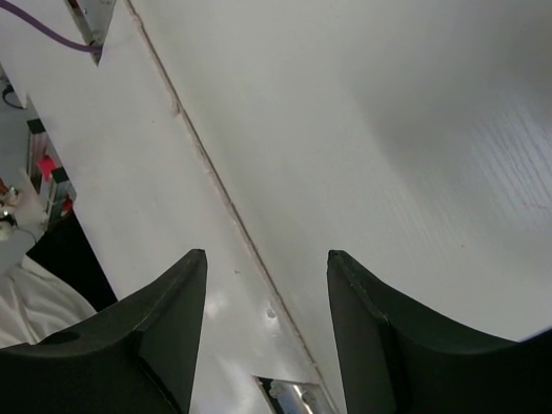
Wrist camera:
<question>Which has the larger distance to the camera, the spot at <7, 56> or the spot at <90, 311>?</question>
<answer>the spot at <90, 311></answer>
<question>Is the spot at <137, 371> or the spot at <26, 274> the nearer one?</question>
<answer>the spot at <137, 371></answer>
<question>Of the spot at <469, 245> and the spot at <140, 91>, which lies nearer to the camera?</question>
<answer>the spot at <469, 245></answer>
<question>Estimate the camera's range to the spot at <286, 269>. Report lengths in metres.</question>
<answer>0.352 metres</answer>
